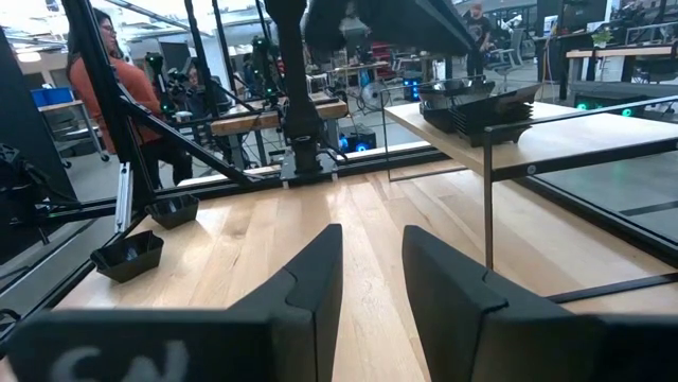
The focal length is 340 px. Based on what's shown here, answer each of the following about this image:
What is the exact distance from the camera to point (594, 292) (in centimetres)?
34.5

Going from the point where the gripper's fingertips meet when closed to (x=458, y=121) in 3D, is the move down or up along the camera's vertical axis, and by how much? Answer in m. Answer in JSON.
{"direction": "up", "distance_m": 0.097}

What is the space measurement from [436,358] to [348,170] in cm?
70.9

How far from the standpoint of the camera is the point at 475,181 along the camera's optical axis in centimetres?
65.4

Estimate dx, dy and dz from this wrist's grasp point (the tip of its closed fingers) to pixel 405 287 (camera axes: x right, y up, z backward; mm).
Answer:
(65, -89, -284)

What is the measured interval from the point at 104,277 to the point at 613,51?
3.204 metres

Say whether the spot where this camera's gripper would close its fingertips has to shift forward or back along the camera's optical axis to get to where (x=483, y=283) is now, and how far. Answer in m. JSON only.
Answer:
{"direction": "back", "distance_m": 0.040}

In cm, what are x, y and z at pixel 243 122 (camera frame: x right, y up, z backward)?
(-27.9, 20.2, -99.6)

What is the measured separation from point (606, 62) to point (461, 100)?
10.010 feet

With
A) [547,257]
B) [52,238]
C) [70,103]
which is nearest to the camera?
[547,257]

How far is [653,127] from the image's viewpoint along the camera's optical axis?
1.052 feet

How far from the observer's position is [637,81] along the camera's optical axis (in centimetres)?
251.5

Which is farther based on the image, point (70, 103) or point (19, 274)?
point (70, 103)

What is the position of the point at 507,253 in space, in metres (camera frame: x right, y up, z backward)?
(0.212, -0.076, -0.430)

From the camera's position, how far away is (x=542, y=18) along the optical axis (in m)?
3.255

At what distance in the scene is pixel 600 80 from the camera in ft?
8.771

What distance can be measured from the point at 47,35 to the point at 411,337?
4.228 m

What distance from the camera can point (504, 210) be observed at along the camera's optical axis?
0.536 meters

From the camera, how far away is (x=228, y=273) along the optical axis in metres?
0.469

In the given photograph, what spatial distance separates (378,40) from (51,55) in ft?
13.899

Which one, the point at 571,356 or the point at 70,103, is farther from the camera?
the point at 70,103

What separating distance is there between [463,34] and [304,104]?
16.86 inches

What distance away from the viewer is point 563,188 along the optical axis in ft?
1.787

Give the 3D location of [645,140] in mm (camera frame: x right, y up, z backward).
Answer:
(262, 44, -292)

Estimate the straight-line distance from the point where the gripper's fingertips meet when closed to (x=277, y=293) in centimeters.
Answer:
5.0

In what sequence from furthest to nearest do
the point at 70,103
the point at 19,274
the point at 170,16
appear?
the point at 70,103 > the point at 170,16 > the point at 19,274

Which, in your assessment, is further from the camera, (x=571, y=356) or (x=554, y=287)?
(x=554, y=287)
